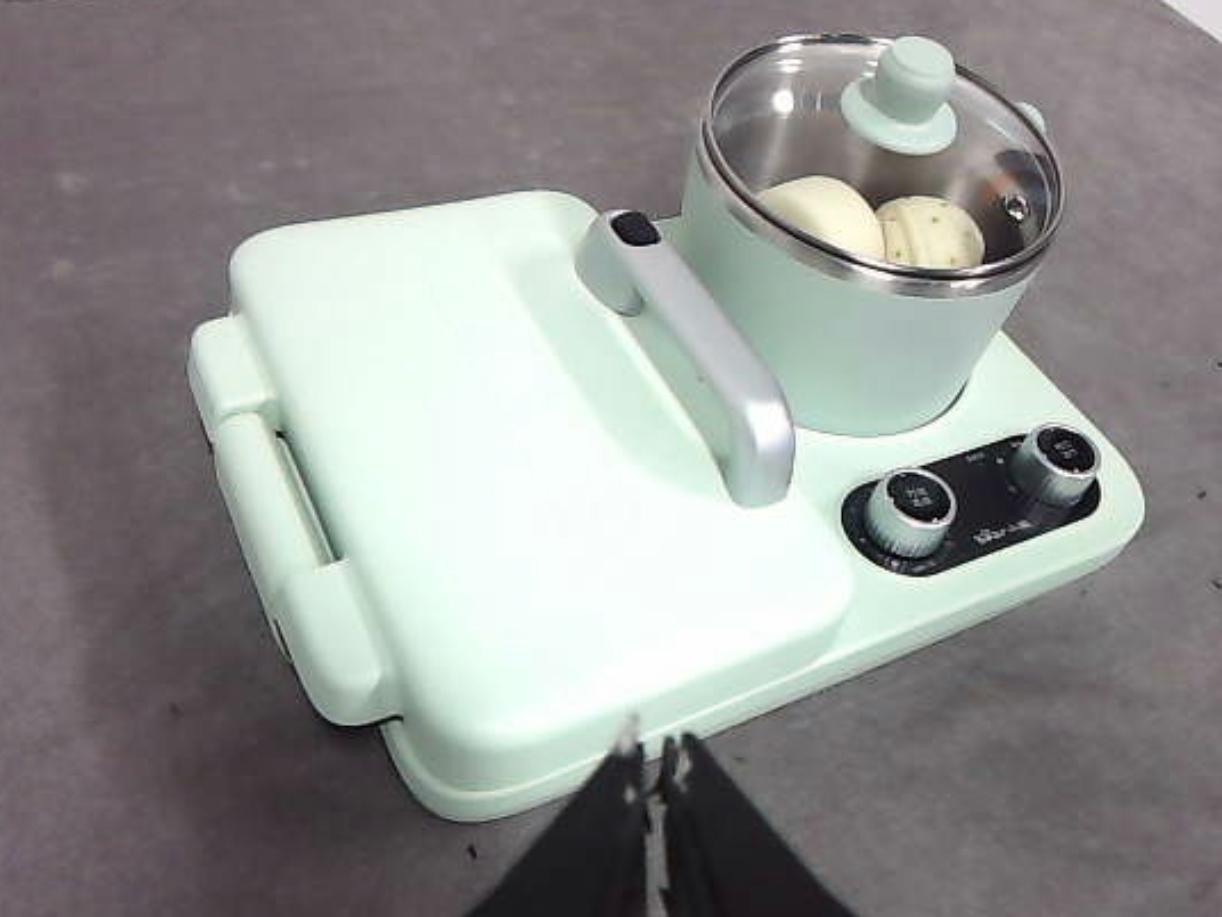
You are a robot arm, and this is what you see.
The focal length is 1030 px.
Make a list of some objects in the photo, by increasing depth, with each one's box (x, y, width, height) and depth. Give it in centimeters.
- mint green electric grill: [189, 36, 955, 785]; 36.4 cm
- glass pot lid: [702, 34, 360, 258]; 41.5 cm
- mint green pot: [673, 34, 389, 402]; 42.0 cm

